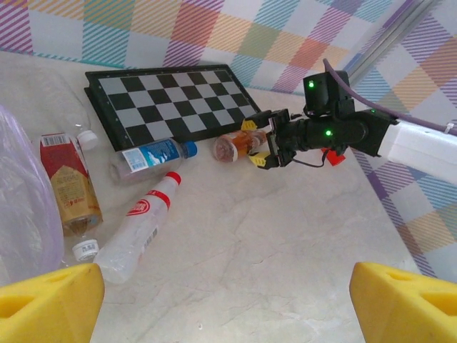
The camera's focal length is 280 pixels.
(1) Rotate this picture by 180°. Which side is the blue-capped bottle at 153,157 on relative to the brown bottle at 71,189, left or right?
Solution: left
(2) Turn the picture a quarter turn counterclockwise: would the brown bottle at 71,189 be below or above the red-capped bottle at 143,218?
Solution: below
